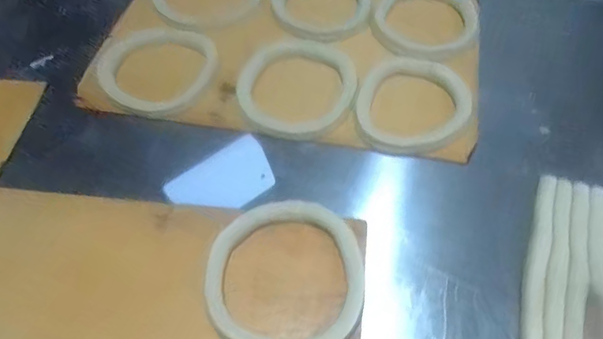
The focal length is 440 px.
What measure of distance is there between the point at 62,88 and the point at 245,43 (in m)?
0.49

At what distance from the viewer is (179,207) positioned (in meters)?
0.69

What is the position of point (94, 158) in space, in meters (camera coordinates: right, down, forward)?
(-0.410, -0.021, 0.916)

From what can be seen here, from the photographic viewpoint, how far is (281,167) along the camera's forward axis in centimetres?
73.8

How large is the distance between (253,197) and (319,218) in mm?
133

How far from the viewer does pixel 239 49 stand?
1.30 metres

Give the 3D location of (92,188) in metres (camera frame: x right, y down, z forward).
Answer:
(-0.416, 0.039, 0.919)

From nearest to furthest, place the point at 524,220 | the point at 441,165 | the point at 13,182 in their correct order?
the point at 524,220, the point at 441,165, the point at 13,182

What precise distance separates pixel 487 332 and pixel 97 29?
1.19 m

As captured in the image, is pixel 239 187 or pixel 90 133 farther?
pixel 90 133

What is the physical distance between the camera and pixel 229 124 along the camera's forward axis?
0.85 m

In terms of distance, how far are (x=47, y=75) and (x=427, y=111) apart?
2.942 feet

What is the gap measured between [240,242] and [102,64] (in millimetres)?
547

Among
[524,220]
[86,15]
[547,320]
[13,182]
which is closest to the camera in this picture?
[547,320]

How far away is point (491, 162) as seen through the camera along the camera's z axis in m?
0.70

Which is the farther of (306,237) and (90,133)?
(90,133)

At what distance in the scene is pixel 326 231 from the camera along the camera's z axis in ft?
2.07

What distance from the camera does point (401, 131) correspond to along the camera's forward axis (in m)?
0.74

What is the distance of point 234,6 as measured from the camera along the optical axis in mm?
1264

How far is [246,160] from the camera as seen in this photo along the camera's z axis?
0.74 meters

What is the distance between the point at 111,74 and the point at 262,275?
0.55 m

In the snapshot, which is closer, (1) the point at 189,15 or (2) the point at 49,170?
(2) the point at 49,170

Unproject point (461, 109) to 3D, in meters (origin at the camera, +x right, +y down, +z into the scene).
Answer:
(0.266, -0.100, 0.721)
